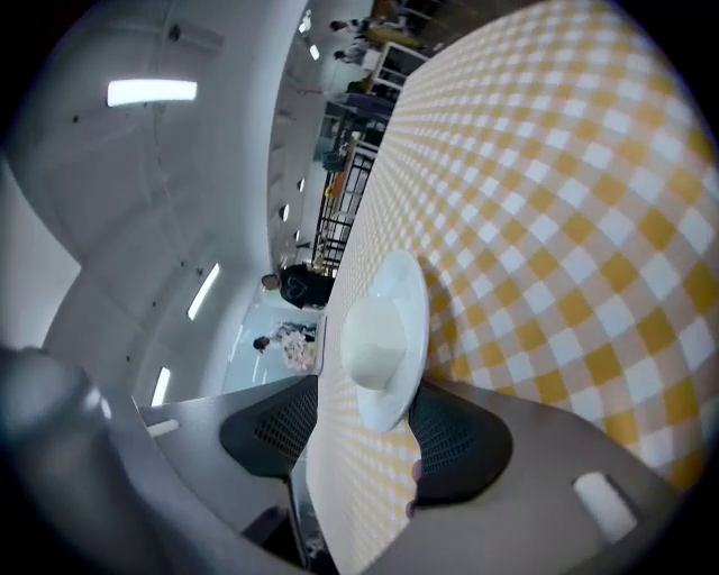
> Give the depth of point (230, 162) relative to the camera. Answer in cm.
213 centimeters
> the camera and point (512, 297) less than 10 centimeters apart? True or false?
true
> I want to know how far point (422, 402) is from point (255, 186). Answer in cm.
383 centimeters
> Estimate the true distance between point (210, 249) and point (421, 163). Answer in cm.
465 centimeters
> Work out whether point (422, 402) or point (255, 186) is the more distant one.
point (255, 186)
> I want to know how far point (243, 210) is from point (512, 297). Answer in cm.
414 centimeters
> Hey, which is nearer the camera, point (243, 210) or point (421, 163)?
point (421, 163)
> camera to point (210, 249) distance pls
Answer in cm.
309 centimeters
